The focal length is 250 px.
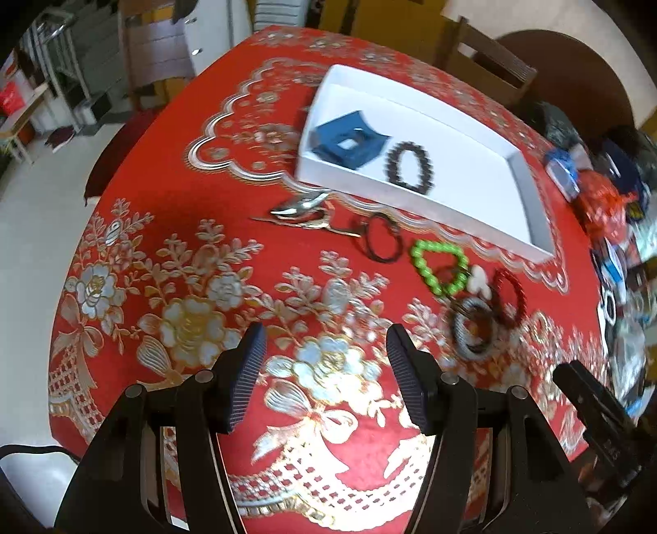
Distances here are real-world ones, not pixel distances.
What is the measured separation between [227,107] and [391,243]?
241 millimetres

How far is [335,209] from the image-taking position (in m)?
0.21

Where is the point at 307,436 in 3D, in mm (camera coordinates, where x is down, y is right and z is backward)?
(118, -12, -149)

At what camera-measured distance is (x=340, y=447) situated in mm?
150

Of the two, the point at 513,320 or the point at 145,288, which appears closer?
the point at 145,288

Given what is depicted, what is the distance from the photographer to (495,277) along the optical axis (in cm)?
23.0

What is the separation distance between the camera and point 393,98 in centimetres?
29.4

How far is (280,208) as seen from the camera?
0.596 feet

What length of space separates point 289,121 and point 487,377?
33.5 centimetres

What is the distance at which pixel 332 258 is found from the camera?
19.8cm

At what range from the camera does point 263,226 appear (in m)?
0.20

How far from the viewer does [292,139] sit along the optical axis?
0.768 ft

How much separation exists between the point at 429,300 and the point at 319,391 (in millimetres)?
118

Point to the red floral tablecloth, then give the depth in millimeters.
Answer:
(197,287), 169 millimeters

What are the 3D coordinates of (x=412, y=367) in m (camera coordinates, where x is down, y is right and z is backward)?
(0.036, 0.032, -0.085)

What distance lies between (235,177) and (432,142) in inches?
9.68

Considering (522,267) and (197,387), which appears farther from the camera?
(522,267)

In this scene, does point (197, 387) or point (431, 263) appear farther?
point (431, 263)
